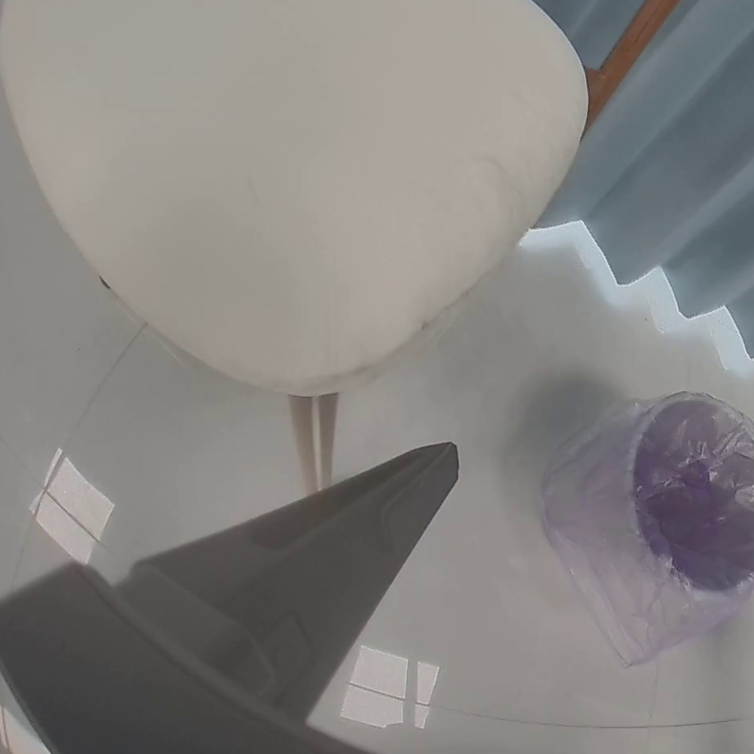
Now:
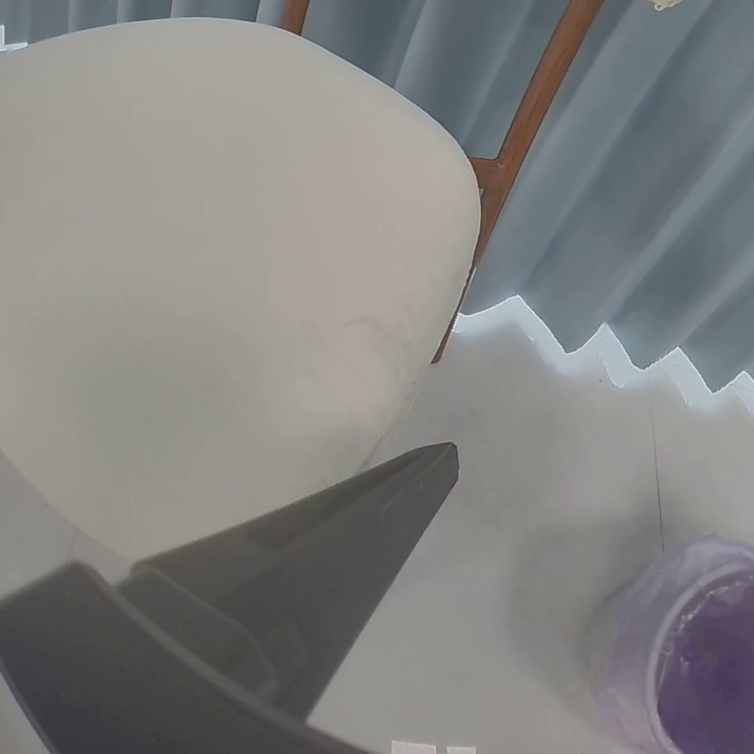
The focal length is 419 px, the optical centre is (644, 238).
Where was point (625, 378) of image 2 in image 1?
[669, 325]
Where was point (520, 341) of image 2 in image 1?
[576, 266]
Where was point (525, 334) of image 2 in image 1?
[581, 260]
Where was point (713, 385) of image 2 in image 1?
[752, 351]
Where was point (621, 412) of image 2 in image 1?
[661, 355]
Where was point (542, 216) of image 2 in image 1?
[621, 146]
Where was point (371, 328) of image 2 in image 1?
[489, 169]
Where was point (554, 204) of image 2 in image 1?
[635, 136]
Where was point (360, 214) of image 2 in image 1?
[484, 74]
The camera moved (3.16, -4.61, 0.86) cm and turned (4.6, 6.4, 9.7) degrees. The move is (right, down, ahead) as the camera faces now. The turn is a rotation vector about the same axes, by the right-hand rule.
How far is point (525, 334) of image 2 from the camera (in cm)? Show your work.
Match in image 1: (581, 260)
Lens distortion: small
Without the rotation = (581, 260) rotated by (-4.6, -6.4, -9.7) degrees = (539, 309)
Parallax in y = 309 - 334 = -25 px
Pixels from centre = 309 - 238 = 71 px
Depth = (focal length * move down - pixels from centre * move ahead) / parallax = (419 * (-4.61) - 71 * 0.86) / (-25) = (-1931.59 - 61.06) / (-25) = -1992.65 / (-25) = 79.7 cm
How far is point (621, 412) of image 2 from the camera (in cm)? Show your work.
Match in image 1: (661, 355)
Lens distortion: too large to triangulate
Depth by eye ~ 78.3 cm
